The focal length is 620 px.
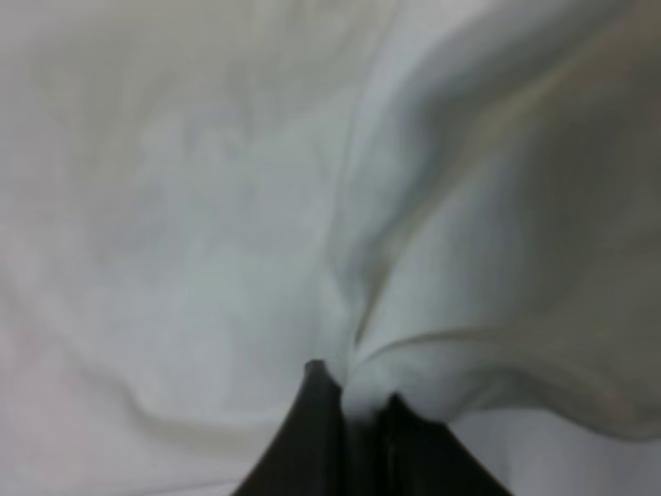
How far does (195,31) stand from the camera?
198 millimetres

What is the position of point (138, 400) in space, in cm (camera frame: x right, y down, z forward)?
(-6.8, 5.3, 22.5)

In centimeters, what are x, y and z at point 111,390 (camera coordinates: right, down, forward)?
(-3.6, 2.3, 10.5)

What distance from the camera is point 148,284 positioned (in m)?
0.221

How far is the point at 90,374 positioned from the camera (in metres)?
0.219

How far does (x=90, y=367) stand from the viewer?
21.9cm

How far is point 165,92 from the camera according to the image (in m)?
0.202

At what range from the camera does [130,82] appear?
19.9cm

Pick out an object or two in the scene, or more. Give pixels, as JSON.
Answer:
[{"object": "pinched fabric", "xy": [351, 258]}]

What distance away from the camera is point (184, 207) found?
0.704 ft

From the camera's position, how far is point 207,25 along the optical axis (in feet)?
0.652
